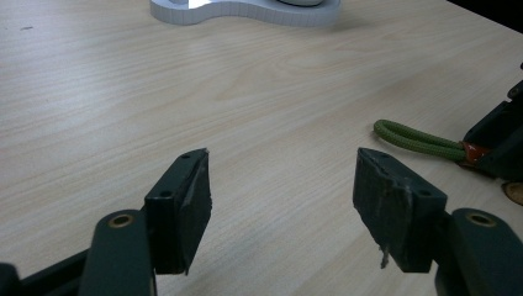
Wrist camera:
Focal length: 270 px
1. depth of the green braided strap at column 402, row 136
0.200 meters
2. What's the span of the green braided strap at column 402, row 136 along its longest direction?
0.067 meters
